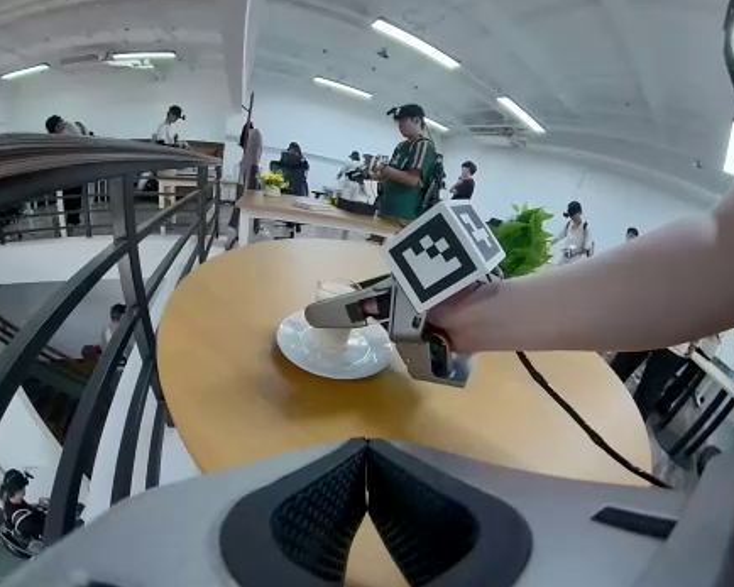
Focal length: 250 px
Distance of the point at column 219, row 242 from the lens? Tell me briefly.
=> Measured from the camera, the point at column 219, row 242 is 103.0 inches away.
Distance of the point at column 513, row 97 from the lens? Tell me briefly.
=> Measured from the camera, the point at column 513, row 97 is 156.6 inches away.
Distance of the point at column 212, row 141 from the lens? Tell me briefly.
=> Measured from the camera, the point at column 212, row 141 is 185.8 inches away.
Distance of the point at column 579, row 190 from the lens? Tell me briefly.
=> Measured from the camera, the point at column 579, row 190 is 162.6 inches away.
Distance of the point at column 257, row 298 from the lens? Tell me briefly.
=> Measured from the camera, the point at column 257, row 298 is 15.8 inches away.
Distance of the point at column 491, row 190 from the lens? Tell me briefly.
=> Measured from the camera, the point at column 491, row 190 is 228.1 inches away.
